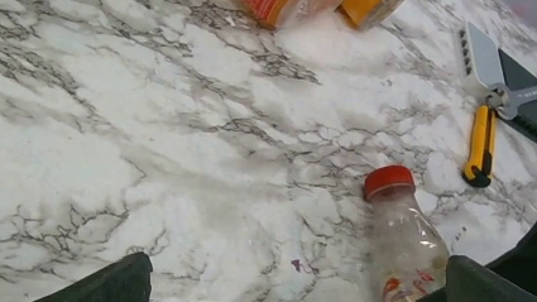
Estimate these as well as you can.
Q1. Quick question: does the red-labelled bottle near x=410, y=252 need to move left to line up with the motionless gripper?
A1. Yes

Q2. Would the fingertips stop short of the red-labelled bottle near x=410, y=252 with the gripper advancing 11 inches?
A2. No

